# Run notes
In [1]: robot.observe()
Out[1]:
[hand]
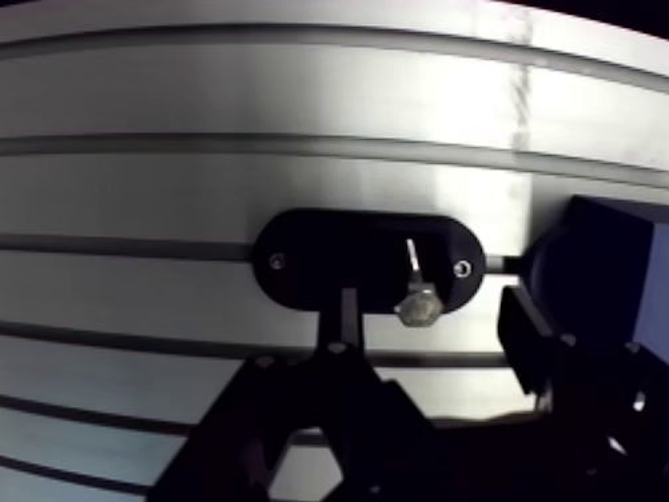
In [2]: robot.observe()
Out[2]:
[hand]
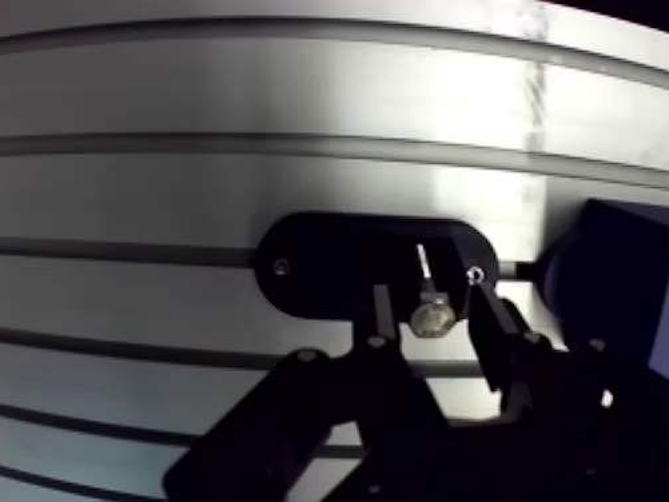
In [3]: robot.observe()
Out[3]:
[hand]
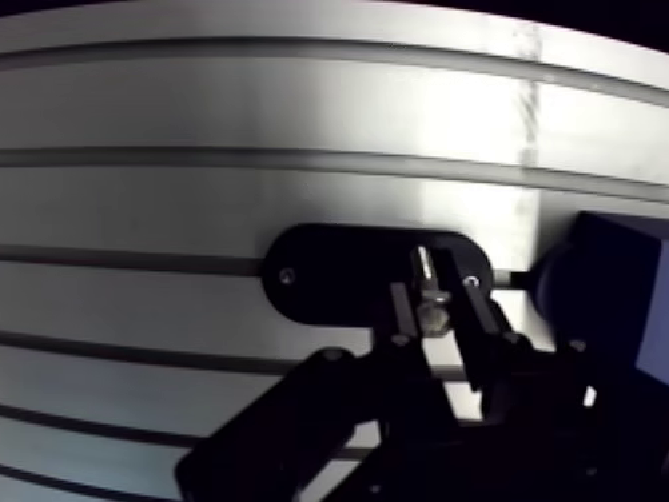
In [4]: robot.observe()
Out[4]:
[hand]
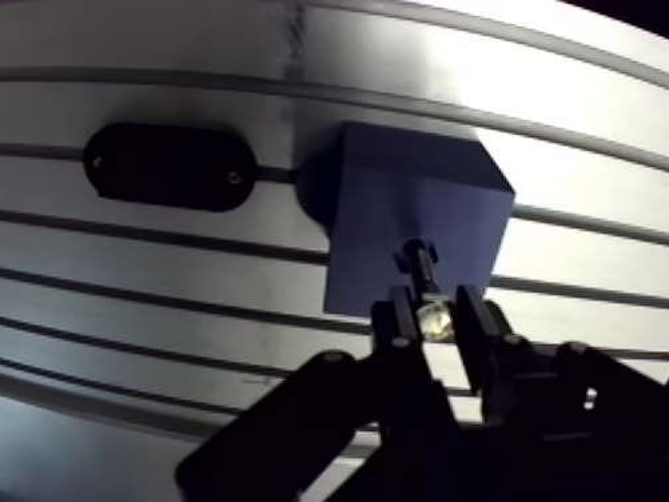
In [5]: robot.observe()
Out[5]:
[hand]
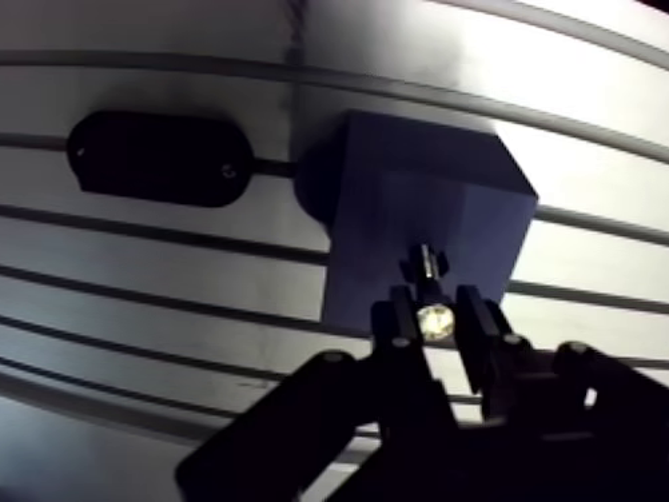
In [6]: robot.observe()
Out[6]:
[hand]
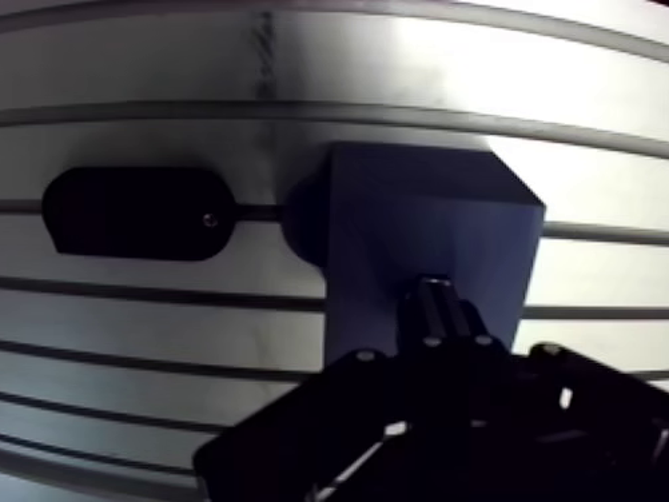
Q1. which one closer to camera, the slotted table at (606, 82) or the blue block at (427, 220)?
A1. The blue block.

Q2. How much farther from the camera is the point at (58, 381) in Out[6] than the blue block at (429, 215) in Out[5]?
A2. 10.9 cm.

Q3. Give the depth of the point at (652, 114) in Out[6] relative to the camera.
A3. About 21.4 cm.

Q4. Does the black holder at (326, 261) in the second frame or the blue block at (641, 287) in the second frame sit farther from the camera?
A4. The black holder.

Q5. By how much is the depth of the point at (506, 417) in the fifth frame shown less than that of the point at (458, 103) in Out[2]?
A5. 9.6 cm.

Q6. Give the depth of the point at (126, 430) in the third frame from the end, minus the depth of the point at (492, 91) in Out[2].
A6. 18.3 cm.

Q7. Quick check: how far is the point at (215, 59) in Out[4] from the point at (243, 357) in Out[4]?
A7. About 20.3 cm.

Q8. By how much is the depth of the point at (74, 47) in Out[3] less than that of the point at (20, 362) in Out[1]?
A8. 3.4 cm.

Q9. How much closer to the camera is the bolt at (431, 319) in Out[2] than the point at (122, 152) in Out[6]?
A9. 5.6 cm.

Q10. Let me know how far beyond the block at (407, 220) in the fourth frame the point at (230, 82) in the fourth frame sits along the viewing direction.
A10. About 4.7 cm.

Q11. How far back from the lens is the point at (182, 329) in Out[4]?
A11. About 34.3 cm.

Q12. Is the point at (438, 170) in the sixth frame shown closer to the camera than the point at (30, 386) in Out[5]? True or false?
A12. True.

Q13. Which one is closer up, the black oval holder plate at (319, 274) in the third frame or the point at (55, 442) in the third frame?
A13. The black oval holder plate at (319, 274) in the third frame.

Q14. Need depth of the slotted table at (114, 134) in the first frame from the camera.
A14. About 21.9 cm.

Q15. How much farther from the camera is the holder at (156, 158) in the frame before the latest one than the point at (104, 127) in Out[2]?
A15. 3.5 cm.

